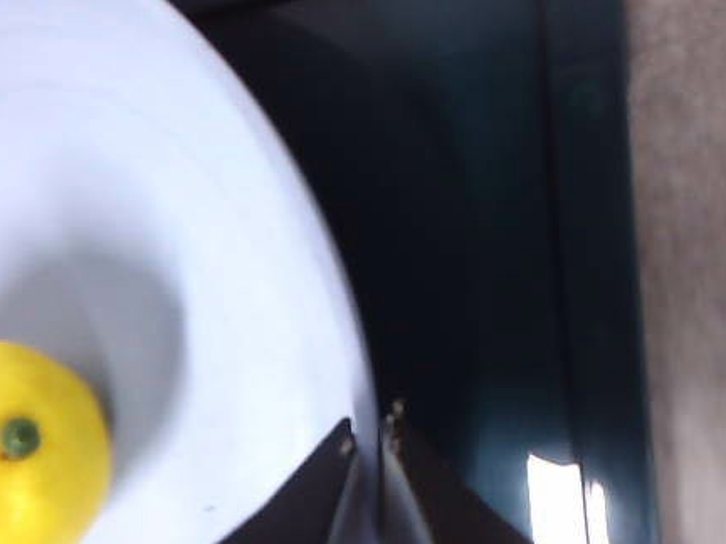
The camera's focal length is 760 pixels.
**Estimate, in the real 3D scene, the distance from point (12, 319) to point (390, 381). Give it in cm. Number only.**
10

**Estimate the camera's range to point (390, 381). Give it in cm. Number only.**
15

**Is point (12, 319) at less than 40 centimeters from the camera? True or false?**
true

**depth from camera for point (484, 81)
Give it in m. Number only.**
0.14

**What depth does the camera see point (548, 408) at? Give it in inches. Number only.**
5

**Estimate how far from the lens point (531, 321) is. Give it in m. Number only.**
0.14

